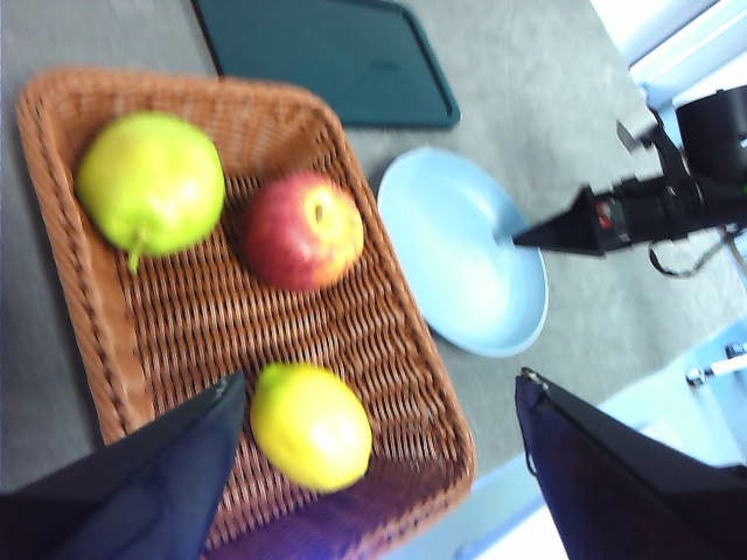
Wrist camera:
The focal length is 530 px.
<question>lateral delta fingertips to the basket @ [234, 340]</question>
<answer>left: 9.2 centimeters</answer>
<question>How far does the hand have to reach forward to get level with the basket @ [234, 340]?</question>
<answer>18.1 centimeters</answer>
